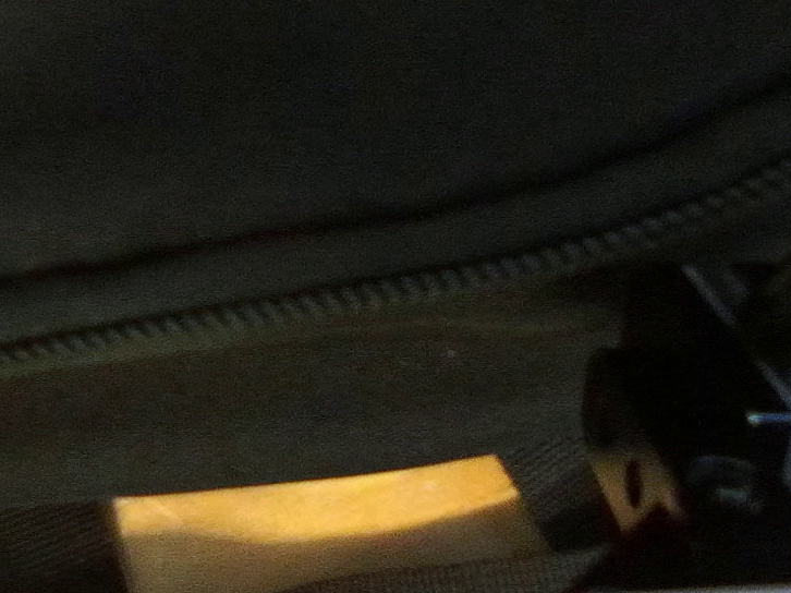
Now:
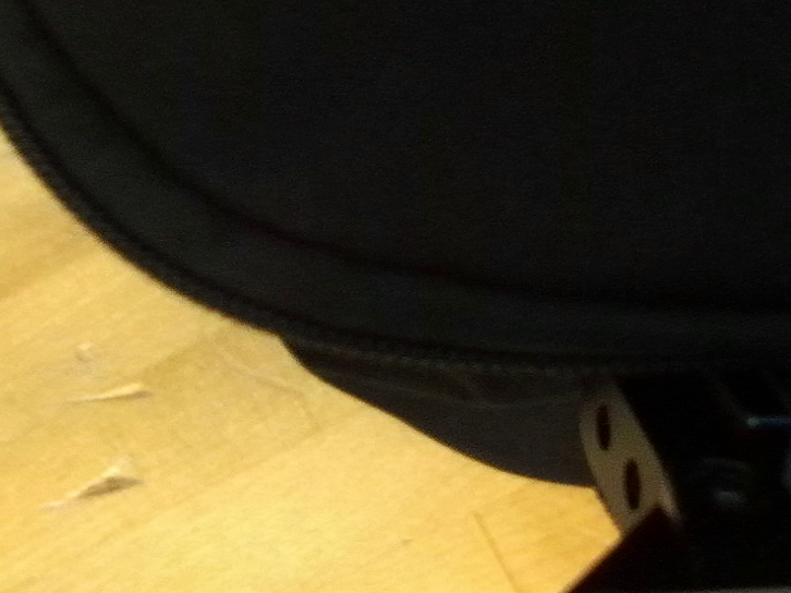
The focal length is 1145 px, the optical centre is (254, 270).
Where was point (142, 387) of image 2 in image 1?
out of view
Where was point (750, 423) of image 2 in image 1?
on the gripper
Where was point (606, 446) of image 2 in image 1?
on the gripper
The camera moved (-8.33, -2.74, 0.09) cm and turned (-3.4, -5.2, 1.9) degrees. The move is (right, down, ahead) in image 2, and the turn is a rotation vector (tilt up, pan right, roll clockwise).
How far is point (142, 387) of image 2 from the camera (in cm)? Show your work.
In image 1: out of view, so can't triangulate
Depth by eye ≈ 24.0 cm
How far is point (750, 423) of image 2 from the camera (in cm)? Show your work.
In image 1: it moves with the camera, so can't triangulate
Depth by eye ≈ 12.1 cm
